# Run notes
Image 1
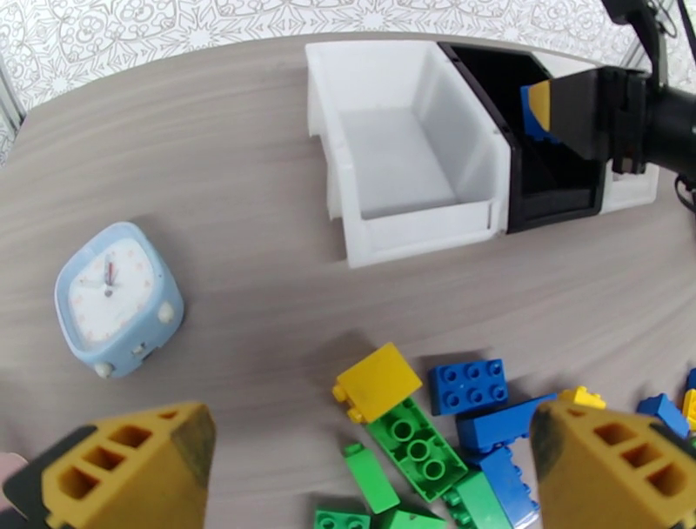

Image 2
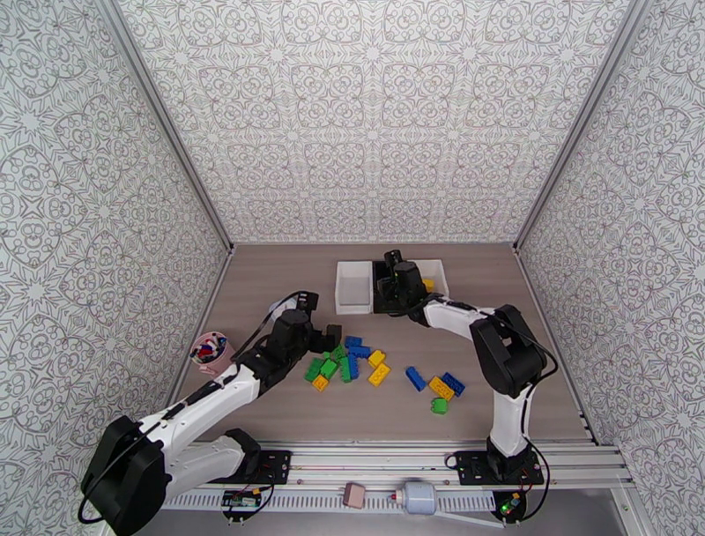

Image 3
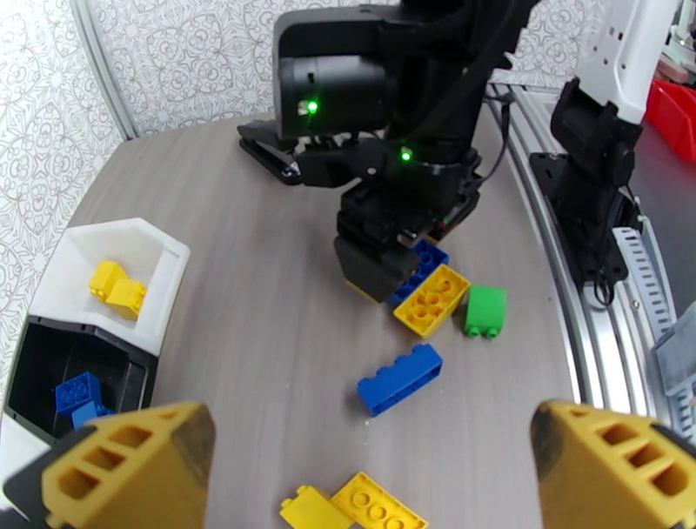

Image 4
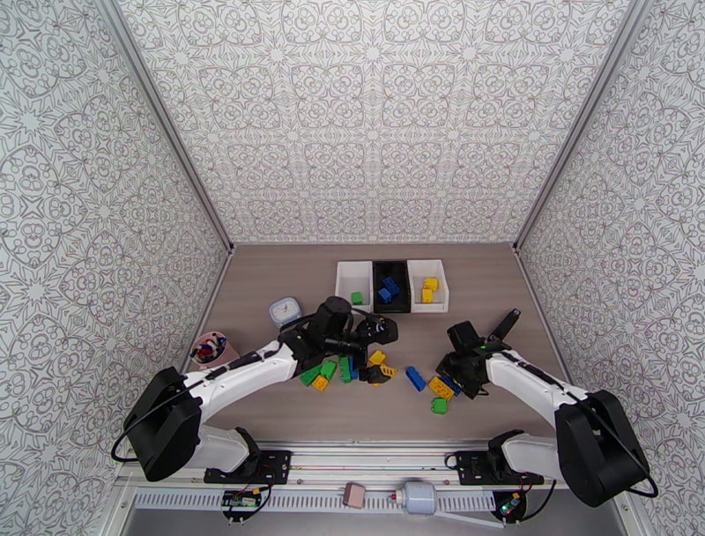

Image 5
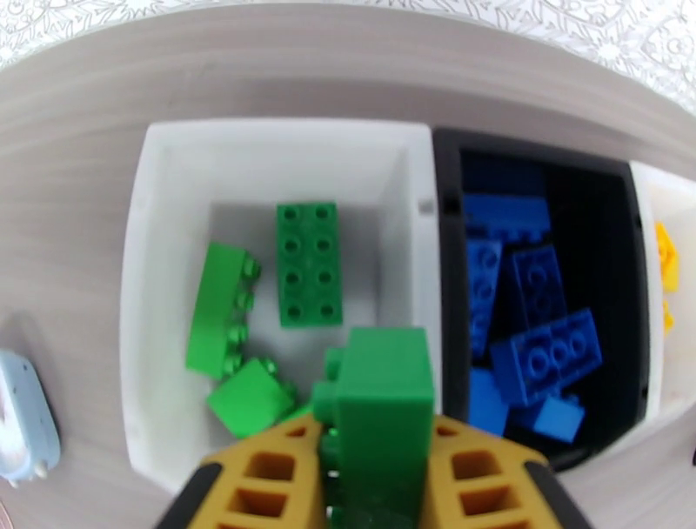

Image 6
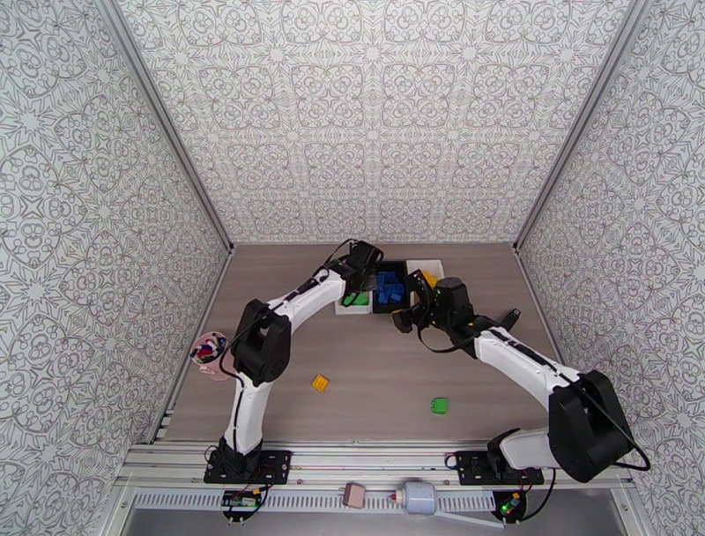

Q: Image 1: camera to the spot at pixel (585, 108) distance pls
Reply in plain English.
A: 17.4 centimeters.
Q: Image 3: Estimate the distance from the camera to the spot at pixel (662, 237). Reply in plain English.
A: Around 31.8 centimeters.
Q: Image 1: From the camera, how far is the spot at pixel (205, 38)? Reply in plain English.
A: 38.9 centimeters.
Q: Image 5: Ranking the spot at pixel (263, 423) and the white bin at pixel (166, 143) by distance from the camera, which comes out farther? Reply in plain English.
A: The spot at pixel (263, 423) is the more distant one.
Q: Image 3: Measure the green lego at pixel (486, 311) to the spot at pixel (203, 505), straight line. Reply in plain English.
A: roughly 24.7 centimeters
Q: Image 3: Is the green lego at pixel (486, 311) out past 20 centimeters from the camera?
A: yes
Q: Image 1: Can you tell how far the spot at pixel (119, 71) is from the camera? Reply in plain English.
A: Around 35.1 centimeters.
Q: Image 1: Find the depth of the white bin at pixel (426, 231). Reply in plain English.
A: Estimated at 23.7 centimeters.
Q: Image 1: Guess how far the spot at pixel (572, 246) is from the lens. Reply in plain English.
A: Approximately 29.5 centimeters.
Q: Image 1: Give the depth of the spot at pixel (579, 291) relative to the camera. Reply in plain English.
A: The spot at pixel (579, 291) sits about 27.4 centimeters away.
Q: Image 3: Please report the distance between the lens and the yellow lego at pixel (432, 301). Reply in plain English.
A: That's 29.9 centimeters.
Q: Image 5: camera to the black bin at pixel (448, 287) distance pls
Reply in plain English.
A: Maybe 12.8 centimeters.
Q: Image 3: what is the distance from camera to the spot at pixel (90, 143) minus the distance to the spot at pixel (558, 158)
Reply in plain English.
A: Depth difference is 11.6 centimeters.
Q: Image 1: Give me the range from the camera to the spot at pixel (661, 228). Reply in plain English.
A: It's 33.1 centimeters away.
